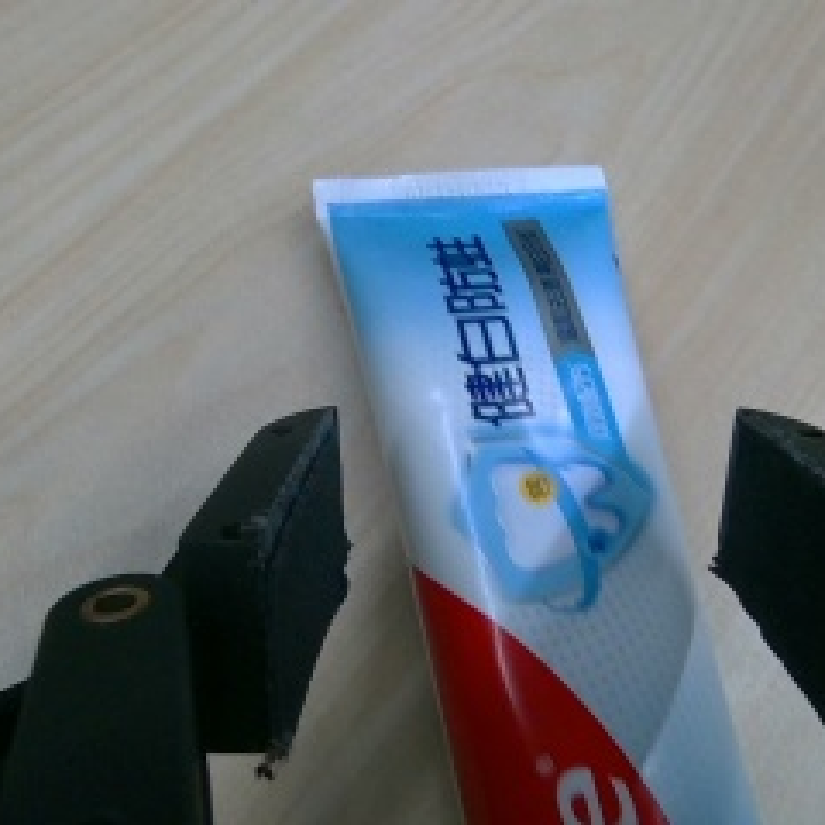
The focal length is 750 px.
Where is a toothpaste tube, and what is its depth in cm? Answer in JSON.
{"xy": [589, 730], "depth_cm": 9.9}
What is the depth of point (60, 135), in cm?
15.2
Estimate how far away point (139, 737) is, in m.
0.051
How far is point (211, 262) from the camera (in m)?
0.146
